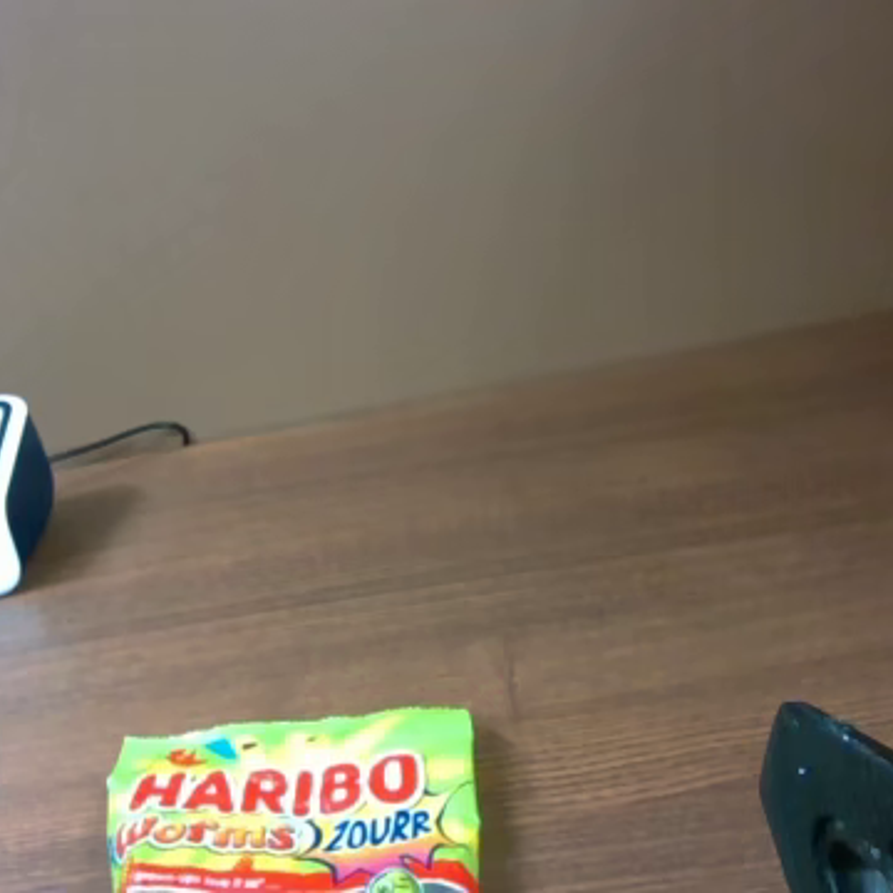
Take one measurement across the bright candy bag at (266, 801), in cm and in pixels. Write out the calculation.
True span ≈ 12.9 cm
Edges: (110, 801), (475, 801)
Span in the image = 475 − 110 = 365 px
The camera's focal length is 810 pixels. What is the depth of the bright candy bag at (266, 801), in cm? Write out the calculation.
Distance from the camera = focal length × true span / span in the image = 810 × 12.9 / 365 = 28.6 cm
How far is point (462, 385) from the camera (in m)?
0.642
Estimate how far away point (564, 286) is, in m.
0.612
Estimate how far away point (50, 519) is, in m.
0.569
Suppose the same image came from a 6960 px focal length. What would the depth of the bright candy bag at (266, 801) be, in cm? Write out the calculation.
Distance from the camera = focal length × true span / span in the image = 6960 × 12.9 / 365 = 246.0 cm
